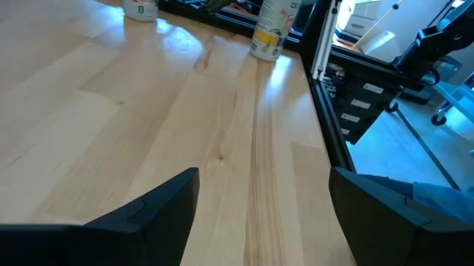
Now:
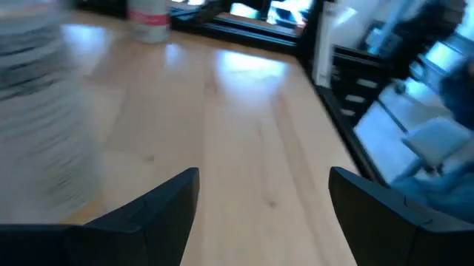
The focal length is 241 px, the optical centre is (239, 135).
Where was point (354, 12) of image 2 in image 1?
[393, 35]
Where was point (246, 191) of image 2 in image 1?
[200, 144]
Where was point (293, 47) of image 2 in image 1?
[298, 44]
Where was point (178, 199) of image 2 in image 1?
on the gripper
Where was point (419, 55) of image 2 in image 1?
[434, 65]
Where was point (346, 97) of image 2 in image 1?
[352, 102]
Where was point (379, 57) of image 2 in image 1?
[391, 64]
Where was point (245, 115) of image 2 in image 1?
[225, 88]
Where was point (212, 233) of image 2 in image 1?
[152, 167]
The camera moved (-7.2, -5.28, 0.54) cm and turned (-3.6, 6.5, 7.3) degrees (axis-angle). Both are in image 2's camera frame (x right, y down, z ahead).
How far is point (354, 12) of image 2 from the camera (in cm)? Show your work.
In image 1: (393, 35)
Lens distortion: small
With the camera's turn undone = (393, 35) rotated by (3.6, -6.5, -7.3) degrees = (347, 7)
Disparity in x = 347 - 354 = -7 px, too small to triangulate
Depth ≈ 285.1 cm
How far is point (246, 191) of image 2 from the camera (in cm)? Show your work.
In image 1: (200, 144)
Lens distortion: small
With the camera's turn undone = (200, 144) rotated by (3.6, -6.5, -7.3) degrees = (172, 136)
Disparity in x = 172 - 246 = -74 px
Pixels from centre = 172 - 239 = -67 px
Depth = (focal length · move right - pixels from centre · move ahead) / disparity = (241 · (-7.2) - (-67) · 0.54) / (-74) = (-1735.2 - (-36.18)) / (-74) = -1699.02 / (-74) = 23.0 cm
